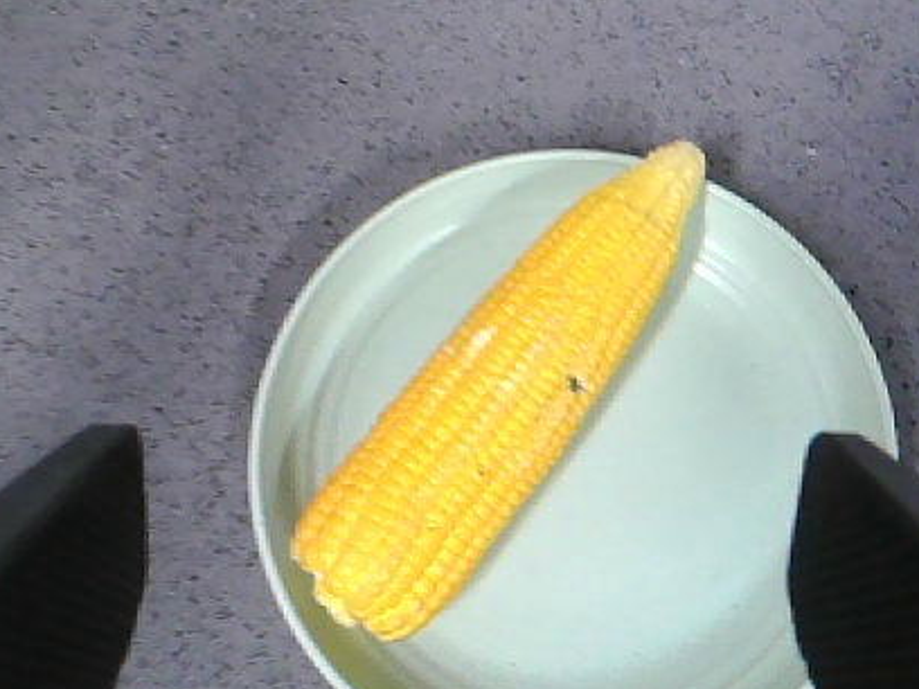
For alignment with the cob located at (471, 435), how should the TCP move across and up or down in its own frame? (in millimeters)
Shift 1 mm left and 98 mm down.
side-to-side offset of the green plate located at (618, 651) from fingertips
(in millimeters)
Roughly 42 mm right.
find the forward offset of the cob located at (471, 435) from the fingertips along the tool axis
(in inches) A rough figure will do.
7 in.
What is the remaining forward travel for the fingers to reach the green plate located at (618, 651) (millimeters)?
Around 163 mm forward.
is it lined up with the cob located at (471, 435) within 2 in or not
No.
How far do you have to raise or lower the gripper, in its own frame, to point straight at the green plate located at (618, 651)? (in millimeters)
Move the gripper 164 mm down.
